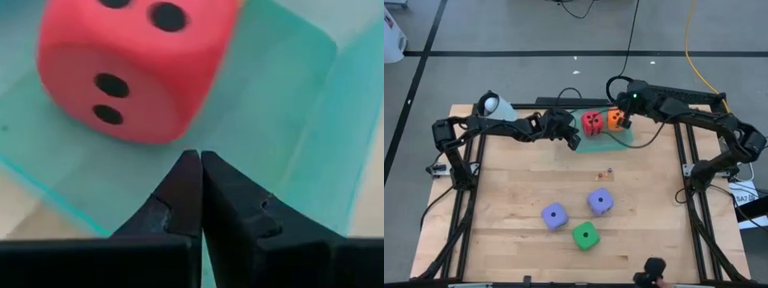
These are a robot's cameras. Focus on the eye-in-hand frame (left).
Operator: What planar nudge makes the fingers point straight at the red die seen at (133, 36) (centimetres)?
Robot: 2.3 cm to the left, then 3.3 cm up.
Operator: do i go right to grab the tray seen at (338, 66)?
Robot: Yes.
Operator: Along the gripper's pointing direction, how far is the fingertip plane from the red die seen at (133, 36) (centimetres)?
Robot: 4.0 cm.
